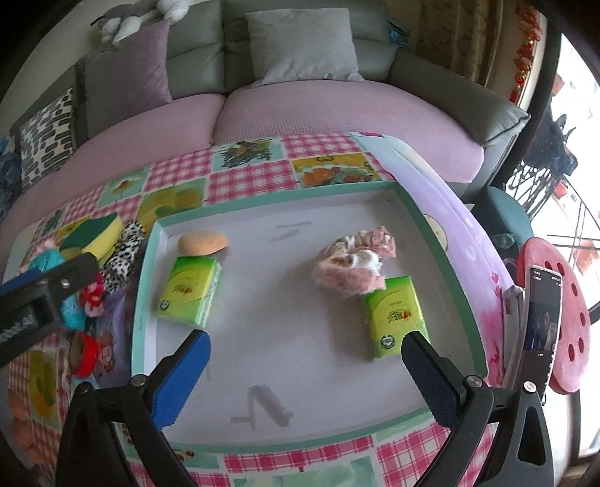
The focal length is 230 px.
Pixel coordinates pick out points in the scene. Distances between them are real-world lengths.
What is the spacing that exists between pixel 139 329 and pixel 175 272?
2.54 inches

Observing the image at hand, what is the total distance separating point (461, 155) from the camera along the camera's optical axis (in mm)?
506

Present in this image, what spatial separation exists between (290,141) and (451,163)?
19.22 inches

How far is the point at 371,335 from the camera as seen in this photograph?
164 mm

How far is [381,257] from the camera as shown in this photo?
7.36 inches

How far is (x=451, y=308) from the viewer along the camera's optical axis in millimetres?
180

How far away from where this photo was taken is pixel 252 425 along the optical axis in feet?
0.475

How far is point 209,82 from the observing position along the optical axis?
2.070 ft

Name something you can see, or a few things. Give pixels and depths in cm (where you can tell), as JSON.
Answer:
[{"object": "pink scrunchie", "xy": [354, 262], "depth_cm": 15.6}, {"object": "phone", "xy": [540, 326]}, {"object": "red stool", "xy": [566, 319]}, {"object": "green-rimmed white tray", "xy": [412, 210], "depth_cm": 22.9}, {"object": "orange sponge", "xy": [202, 242], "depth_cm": 19.8}]

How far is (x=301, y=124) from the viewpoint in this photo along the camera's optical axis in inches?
16.48

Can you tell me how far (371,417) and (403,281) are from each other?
114 mm

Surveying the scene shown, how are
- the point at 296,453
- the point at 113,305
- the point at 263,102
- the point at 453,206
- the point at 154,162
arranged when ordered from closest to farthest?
the point at 296,453 < the point at 113,305 < the point at 453,206 < the point at 154,162 < the point at 263,102

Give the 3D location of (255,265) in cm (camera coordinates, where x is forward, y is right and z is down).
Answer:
(21.9, -4.7, 0.1)

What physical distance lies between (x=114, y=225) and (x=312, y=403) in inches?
11.28

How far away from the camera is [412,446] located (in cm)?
13.1

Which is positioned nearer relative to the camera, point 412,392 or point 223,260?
point 412,392

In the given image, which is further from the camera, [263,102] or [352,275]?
[263,102]

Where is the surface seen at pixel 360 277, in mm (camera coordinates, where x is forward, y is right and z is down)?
(143, 36, 8)
